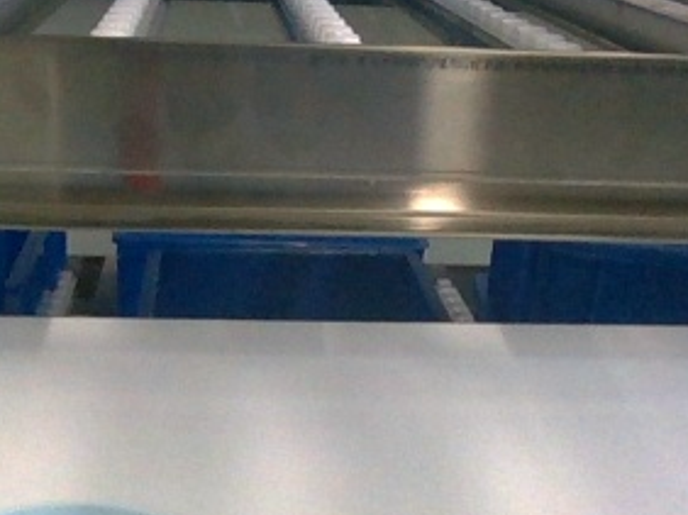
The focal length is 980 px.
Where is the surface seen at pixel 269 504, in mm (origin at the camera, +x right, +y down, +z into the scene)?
(-35, 115, 453)

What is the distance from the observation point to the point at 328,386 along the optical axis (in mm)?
537

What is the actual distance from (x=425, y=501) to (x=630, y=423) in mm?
139

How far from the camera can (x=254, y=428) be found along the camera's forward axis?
49.8 cm

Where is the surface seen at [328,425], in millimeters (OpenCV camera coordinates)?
(-9, 87, 507)

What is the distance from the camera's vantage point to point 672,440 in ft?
1.743

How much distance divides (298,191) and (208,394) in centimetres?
11.9

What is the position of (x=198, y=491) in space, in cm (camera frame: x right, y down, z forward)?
(-6.8, 11.0, 45.3)

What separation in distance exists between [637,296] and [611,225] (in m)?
0.333

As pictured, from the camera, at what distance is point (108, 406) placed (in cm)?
50.0

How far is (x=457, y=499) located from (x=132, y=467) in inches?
6.14

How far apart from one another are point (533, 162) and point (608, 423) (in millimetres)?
146

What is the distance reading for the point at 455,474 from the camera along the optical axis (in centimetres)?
48.7

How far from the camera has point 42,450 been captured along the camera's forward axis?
1.524 feet

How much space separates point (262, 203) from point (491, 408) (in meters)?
0.166

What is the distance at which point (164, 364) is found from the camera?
53.5 centimetres

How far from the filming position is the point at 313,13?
0.759m

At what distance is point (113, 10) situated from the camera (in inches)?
27.58
